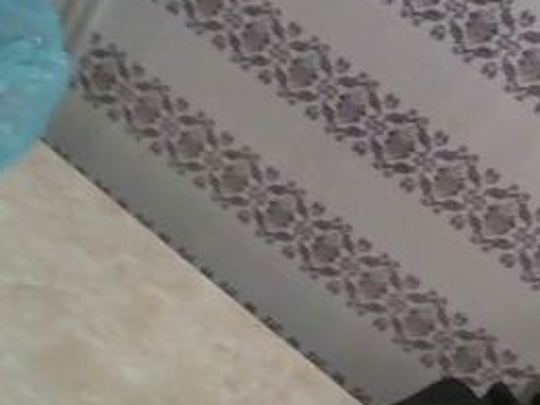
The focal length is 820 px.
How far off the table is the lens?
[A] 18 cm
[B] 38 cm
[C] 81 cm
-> [B] 38 cm
